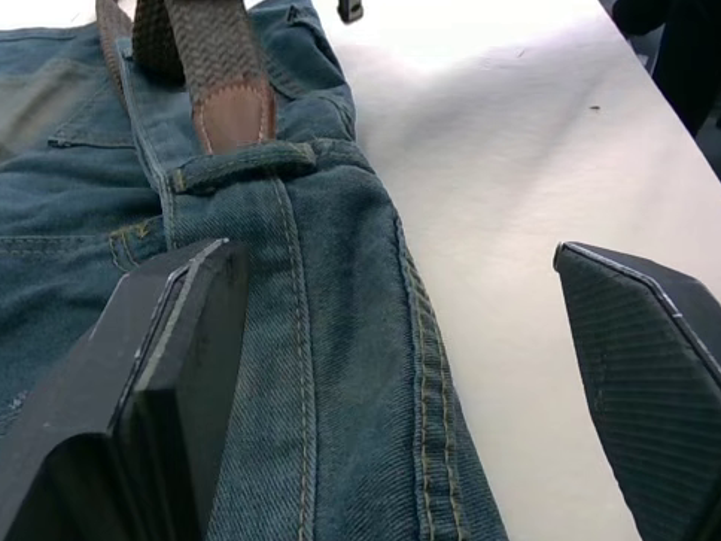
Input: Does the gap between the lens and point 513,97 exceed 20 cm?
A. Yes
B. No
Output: A
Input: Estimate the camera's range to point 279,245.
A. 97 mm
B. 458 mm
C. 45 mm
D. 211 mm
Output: D
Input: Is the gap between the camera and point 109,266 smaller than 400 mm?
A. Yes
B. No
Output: A
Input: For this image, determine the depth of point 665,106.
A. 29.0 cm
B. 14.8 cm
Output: A
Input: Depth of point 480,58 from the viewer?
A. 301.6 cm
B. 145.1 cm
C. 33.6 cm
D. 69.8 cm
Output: C
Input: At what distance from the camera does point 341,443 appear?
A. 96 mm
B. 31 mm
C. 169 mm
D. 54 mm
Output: C
